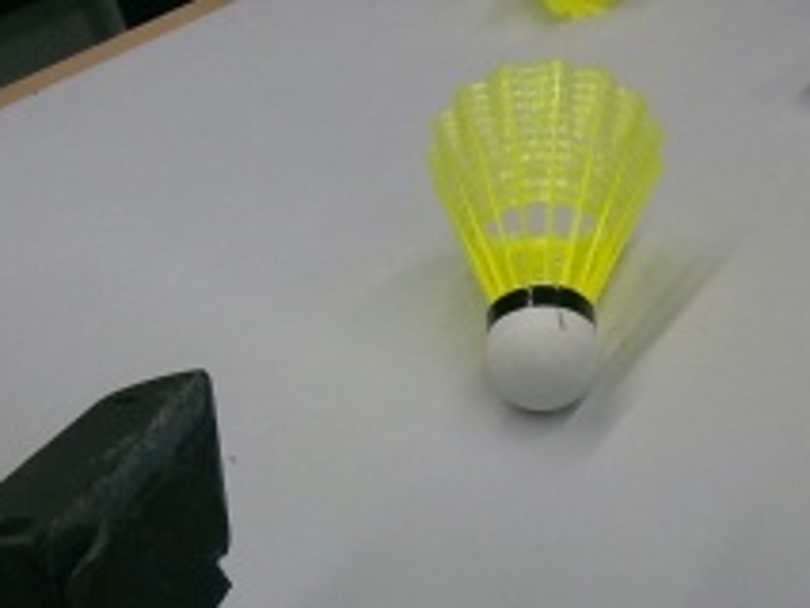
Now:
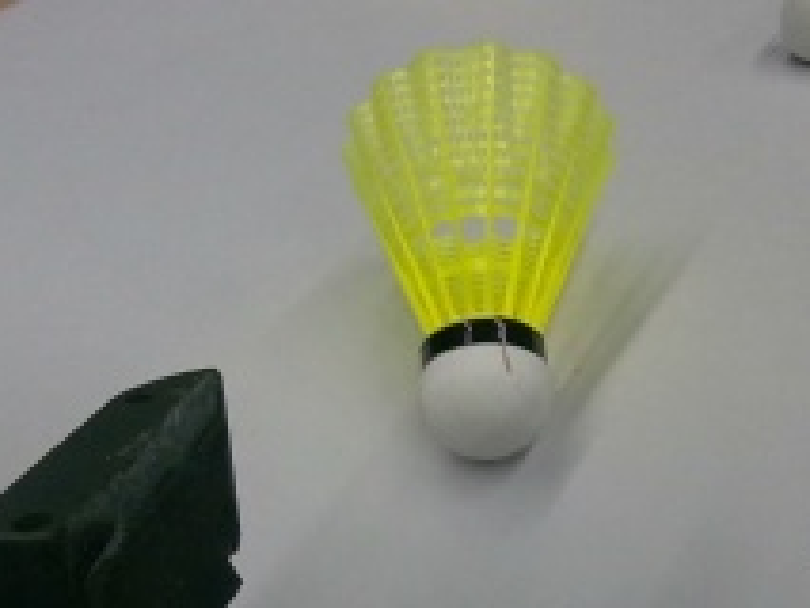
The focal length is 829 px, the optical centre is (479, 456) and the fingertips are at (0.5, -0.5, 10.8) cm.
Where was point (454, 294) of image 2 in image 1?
[517, 266]
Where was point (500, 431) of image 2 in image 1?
[553, 382]
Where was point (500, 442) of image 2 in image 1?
[553, 395]
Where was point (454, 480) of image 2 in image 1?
[509, 430]
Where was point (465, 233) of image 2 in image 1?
[530, 216]
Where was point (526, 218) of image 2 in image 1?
[583, 205]
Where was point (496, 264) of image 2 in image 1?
[555, 241]
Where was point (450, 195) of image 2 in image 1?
[518, 184]
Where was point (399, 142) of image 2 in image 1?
[476, 141]
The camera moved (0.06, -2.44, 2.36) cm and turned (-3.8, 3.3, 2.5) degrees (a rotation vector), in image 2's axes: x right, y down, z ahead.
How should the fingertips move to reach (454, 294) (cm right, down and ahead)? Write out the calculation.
In image 1: (517, 266)
Lens distortion: small
Corrected for the turn = (517, 266) rotated by (3.8, -3.3, -2.5) degrees = (460, 207)
Parallax in y = 207 - 294 = -87 px
Pixels from centre = 207 - 456 = -249 px
Depth = (focal length × move down - pixels from centre × move ahead) / parallax = (829 × (-2.44) - (-249) × 2.36) / (-87) = (-2022.76 - (-587.64)) / (-87) = -1435.12 / (-87) = 16.5 cm
Right of the camera = (x - centre x) × depth / focal length = (454 - 479) × 16.5 / 829 = -0.5 cm
Down from the camera = (y - centre y) × depth / focal length = (294 - 456) × 16.5 / 829 = -3.2 cm
Offset = (right, down, depth) - fingertips = (-0.5, -3.2, 16.5) - (0.5, -0.5, 10.8) = (-1.0, -2.7, 5.7) cm
Between the fingers? no
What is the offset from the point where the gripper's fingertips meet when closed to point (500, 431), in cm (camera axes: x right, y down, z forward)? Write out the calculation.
In image 1: (553, 382)
Lens distortion: small
Corrected for the turn = (553, 382) rotated by (3.8, -3.3, -2.5) degrees = (501, 324)
Parallax in y = 324 - 431 = -107 px
Pixels from centre = 324 - 456 = -132 px
Depth = (focal length × move down - pixels from centre × move ahead) / parallax = (829 × (-2.44) - (-132) × 2.36) / (-107) = (-2022.76 - (-311.52)) / (-107) = -1711.24 / (-107) = 16.0 cm
Right of the camera = (x - centre x) × depth / focal length = (500 - 479) × 16.0 / 829 = 0.4 cm
Down from the camera = (y - centre y) × depth / focal length = (431 - 456) × 16.0 / 829 = -0.5 cm
Offset = (right, down, depth) - fingertips = (0.4, -0.5, 16.0) - (0.5, -0.5, 10.8) = (-0.1, 0.0, 5.2) cm
Between the fingers? no
